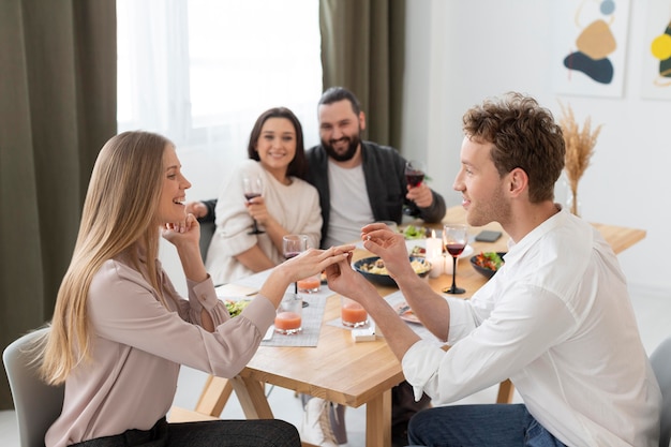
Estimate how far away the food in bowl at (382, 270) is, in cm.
277.3
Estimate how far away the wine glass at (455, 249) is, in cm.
255.3
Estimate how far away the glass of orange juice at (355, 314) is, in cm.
230.3
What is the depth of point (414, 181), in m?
3.393
